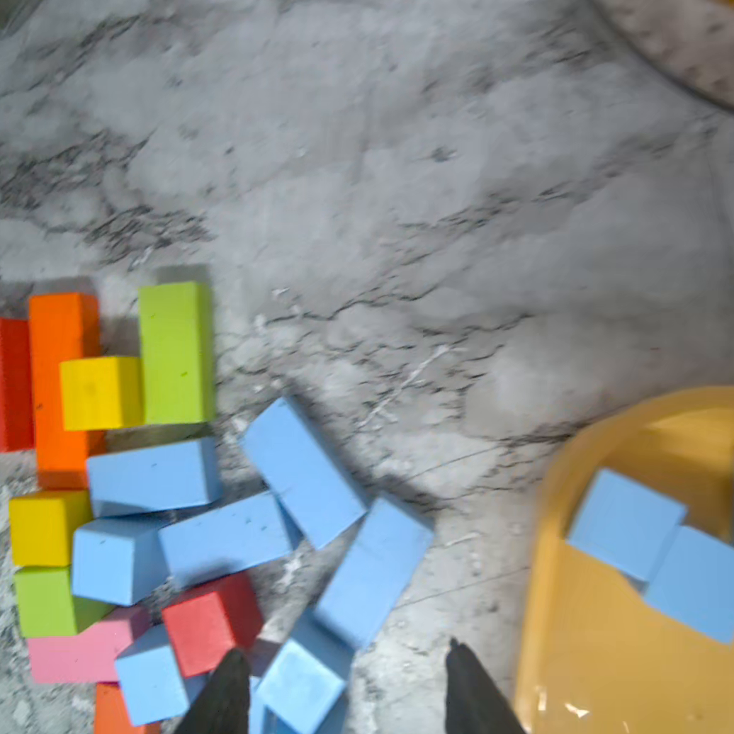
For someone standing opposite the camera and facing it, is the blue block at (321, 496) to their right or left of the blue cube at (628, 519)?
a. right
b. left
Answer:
a.
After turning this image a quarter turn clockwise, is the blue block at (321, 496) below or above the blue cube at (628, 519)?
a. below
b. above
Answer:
b.
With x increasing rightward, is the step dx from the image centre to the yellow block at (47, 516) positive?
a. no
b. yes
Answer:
a.
